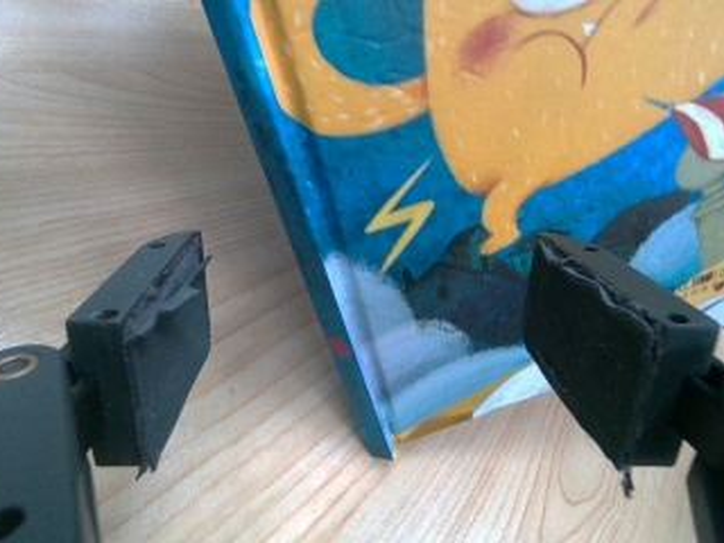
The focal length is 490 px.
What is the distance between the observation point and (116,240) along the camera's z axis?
14.8cm

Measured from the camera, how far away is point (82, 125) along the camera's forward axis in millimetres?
164

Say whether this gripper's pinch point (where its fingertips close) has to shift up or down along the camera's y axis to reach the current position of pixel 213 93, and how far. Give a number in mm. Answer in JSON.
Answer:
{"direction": "up", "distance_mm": 74}

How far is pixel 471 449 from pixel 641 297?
4.77 inches

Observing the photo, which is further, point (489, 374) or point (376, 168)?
point (489, 374)

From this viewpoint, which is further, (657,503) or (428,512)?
(657,503)

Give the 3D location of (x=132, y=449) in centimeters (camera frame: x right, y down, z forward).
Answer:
(-3.4, 2.6, 7.0)

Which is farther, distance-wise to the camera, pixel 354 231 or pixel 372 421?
pixel 372 421

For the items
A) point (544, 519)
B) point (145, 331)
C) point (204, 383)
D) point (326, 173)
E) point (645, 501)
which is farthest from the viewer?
point (645, 501)

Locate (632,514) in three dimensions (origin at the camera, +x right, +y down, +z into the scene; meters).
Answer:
(0.114, 0.103, 0.212)

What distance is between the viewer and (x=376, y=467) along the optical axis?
0.513ft

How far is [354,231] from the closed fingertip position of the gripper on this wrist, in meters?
0.015

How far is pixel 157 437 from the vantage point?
0.247 feet

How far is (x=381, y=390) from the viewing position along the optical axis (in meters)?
0.144

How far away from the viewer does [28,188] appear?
0.141m

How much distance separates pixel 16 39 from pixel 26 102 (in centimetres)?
3.3

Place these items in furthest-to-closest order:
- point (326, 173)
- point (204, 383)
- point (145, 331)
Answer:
point (204, 383)
point (326, 173)
point (145, 331)

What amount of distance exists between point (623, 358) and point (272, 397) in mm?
102

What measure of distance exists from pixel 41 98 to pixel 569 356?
0.587ft

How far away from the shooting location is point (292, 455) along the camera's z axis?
0.142 metres

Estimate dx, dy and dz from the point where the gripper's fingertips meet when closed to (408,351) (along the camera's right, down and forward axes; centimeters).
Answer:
(1.4, 2.8, 3.5)

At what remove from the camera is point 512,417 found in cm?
20.5

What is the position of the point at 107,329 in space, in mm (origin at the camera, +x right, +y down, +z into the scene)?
(-34, 8, 64)

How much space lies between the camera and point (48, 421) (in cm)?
5.5

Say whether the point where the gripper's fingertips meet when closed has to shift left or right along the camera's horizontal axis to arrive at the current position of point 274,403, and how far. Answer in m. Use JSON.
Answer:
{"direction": "left", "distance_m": 0.026}

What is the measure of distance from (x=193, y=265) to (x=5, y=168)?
3.70 inches

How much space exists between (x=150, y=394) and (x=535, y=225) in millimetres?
107
